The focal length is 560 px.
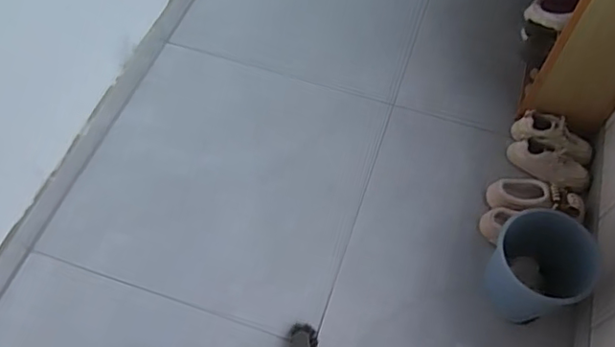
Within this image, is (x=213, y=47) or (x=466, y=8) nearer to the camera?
(x=213, y=47)

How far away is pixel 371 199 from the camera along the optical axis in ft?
5.478

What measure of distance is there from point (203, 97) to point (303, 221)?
1.821 feet

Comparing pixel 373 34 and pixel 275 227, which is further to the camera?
pixel 373 34

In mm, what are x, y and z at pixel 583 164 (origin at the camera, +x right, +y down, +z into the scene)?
(850, -28, 1722)

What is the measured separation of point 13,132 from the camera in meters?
1.366

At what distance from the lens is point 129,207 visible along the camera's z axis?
1.630 metres

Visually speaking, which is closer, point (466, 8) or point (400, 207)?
point (400, 207)

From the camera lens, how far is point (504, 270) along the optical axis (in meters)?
1.338

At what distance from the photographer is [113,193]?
5.343 ft

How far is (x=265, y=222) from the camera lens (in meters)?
1.644

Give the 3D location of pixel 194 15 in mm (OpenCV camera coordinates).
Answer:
(-414, -580, 2061)

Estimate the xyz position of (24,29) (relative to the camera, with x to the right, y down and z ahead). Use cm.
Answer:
(-65.6, -33.4, 129.8)

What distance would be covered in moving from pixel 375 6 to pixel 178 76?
84.7 centimetres

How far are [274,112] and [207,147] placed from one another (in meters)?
0.254

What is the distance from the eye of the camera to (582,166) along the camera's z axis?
1727 mm

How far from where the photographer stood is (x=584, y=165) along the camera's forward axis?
172.7 centimetres

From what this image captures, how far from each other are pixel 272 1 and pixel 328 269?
1145mm

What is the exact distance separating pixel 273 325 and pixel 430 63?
43.26 inches

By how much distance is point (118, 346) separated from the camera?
143.6 cm

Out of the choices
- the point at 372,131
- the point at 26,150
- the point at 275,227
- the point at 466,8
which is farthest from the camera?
the point at 466,8

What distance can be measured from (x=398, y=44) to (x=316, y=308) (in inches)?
41.68

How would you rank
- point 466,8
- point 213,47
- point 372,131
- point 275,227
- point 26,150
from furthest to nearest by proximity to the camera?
1. point 466,8
2. point 213,47
3. point 372,131
4. point 275,227
5. point 26,150
